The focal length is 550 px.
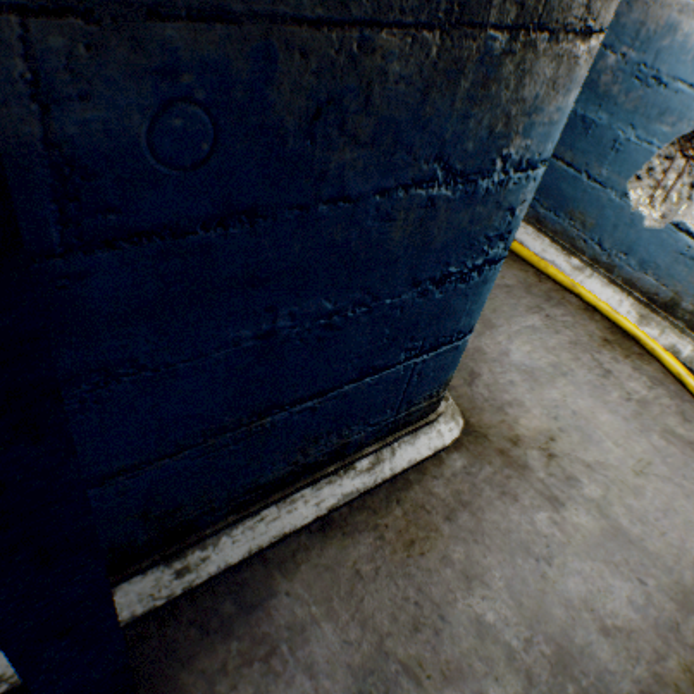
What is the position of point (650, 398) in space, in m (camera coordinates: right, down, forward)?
(1.64, 0.28, 2.87)

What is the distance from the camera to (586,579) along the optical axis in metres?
2.02

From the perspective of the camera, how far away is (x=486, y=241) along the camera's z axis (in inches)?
64.6

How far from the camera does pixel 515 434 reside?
8.23 feet

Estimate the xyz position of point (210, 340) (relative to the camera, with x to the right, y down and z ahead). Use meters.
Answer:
(-0.29, -0.01, 1.22)

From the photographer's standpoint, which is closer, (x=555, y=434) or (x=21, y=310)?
(x=21, y=310)

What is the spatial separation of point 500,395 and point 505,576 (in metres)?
0.95

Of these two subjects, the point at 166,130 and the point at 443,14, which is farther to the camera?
the point at 443,14

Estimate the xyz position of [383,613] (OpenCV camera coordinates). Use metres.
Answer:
(0.12, 0.89, 1.81)

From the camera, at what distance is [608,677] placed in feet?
5.80

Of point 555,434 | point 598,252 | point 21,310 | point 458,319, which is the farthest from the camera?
point 598,252

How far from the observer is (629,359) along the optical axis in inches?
122

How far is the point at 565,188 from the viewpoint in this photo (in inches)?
138

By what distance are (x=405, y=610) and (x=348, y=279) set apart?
3.83 ft

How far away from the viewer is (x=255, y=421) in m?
1.53

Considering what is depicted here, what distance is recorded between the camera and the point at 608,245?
133 inches

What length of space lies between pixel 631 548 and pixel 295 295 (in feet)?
5.92

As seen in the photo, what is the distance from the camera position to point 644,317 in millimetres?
3271

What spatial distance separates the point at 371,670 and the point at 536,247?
294 cm

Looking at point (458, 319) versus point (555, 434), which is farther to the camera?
point (555, 434)

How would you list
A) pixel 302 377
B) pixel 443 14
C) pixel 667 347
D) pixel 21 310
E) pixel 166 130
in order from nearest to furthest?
pixel 21 310 → pixel 166 130 → pixel 443 14 → pixel 302 377 → pixel 667 347

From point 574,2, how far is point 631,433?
6.82 feet

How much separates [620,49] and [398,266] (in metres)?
2.54
